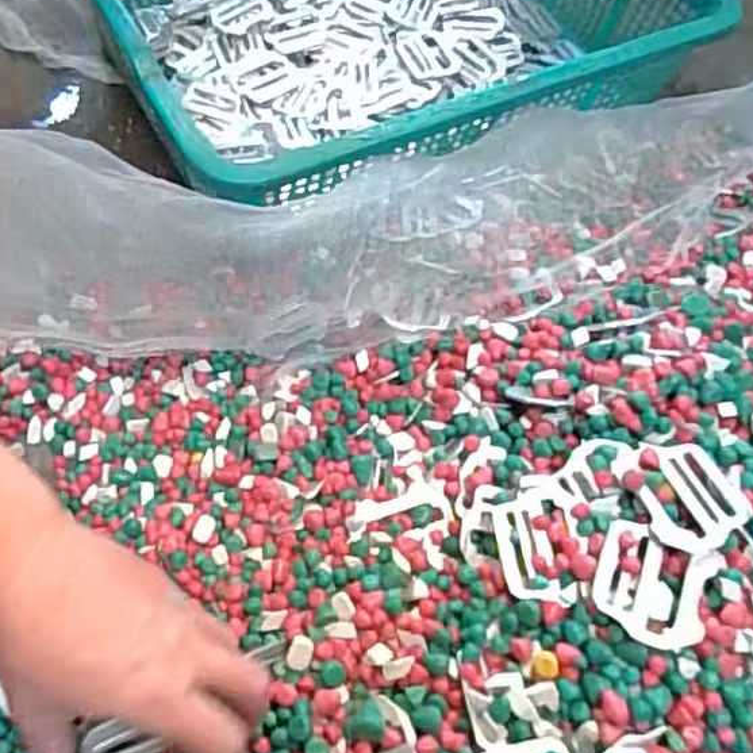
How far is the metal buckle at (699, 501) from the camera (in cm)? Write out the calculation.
Edges: (639, 499), (748, 500)
Real span ≈ 5.5 cm
Span in pixels = √((748 − 639)² + (500 − 499)²) = 109 px
Focal length ≈ 800 px
Distance = focal length × real span / span in pixels = 800 × 5.5 / 109 = 40.4 cm
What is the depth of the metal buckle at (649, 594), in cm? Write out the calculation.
Edges: (591, 586), (703, 624)
Real span ≈ 5.7 cm
Span in pixels = √((703 − 591)² + (624 − 586)²) = 118 px
Distance = focal length × real span / span in pixels = 800 × 5.7 / 118 = 38.6 cm
